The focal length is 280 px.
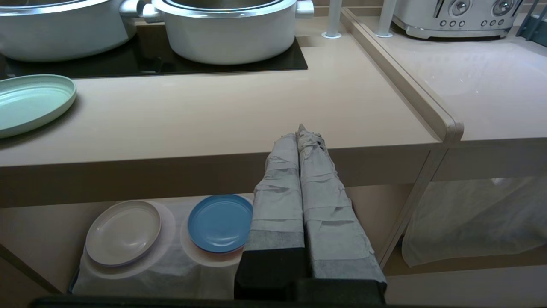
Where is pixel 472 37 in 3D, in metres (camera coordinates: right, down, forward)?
(0.556, -0.332, 0.762)

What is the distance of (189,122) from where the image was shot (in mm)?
457

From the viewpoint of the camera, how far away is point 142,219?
2.578 ft

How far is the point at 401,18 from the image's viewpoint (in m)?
0.759

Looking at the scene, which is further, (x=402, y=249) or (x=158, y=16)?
(x=402, y=249)

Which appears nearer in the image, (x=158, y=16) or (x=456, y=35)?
(x=158, y=16)

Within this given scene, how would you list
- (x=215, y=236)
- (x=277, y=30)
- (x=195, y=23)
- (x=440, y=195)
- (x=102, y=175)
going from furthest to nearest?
(x=215, y=236)
(x=440, y=195)
(x=277, y=30)
(x=195, y=23)
(x=102, y=175)

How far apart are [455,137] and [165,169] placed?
0.440 metres

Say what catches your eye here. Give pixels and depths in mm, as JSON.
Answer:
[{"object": "blue plate", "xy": [220, 222], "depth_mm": 788}, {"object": "cream plate", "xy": [124, 233], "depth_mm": 761}]

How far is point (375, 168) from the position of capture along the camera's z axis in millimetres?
442

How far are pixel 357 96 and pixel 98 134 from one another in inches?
17.70

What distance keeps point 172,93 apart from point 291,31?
1.023 ft

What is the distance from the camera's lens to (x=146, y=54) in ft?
2.176

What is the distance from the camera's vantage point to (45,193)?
16.52 inches

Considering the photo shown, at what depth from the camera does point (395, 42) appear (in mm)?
729

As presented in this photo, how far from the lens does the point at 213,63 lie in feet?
1.975

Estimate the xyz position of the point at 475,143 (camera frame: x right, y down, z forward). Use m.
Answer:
(0.315, -0.019, 0.427)

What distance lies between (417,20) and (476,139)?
453mm
